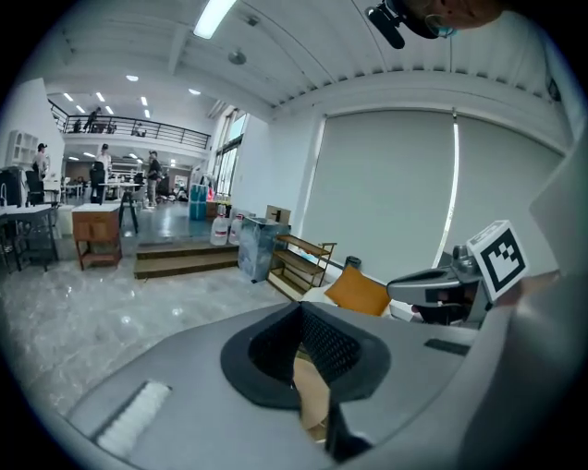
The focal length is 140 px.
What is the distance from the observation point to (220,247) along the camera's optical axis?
2122 mm

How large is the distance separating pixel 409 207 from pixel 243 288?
2.059m

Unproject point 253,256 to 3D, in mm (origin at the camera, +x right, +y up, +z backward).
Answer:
(-506, -268, -1715)

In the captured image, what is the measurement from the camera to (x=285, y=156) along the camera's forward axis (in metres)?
2.054

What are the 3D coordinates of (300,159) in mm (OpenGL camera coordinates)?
(83, 1088, -1858)

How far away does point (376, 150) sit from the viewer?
52.36 inches

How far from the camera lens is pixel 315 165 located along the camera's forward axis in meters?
1.917

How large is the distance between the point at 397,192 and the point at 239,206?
2.945 meters

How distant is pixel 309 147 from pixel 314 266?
1.597m

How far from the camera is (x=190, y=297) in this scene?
1.195 m

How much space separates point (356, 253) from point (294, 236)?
81.8cm

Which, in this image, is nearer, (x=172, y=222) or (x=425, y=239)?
(x=425, y=239)

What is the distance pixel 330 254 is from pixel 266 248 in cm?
78.3

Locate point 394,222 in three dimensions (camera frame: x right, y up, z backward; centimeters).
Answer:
(105.3, 12.7, -127.8)

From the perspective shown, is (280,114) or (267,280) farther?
(280,114)

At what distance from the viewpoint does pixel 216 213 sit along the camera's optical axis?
3456 mm

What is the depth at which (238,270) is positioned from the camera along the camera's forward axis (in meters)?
1.970

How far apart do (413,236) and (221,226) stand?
257.4 cm

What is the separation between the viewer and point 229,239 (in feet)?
7.803

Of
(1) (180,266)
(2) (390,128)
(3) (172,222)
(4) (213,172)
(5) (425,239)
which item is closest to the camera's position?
(5) (425,239)

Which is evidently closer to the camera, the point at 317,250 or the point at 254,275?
the point at 317,250

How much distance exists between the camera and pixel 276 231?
5.784 ft

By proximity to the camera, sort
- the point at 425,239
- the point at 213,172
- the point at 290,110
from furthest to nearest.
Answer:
the point at 213,172
the point at 290,110
the point at 425,239
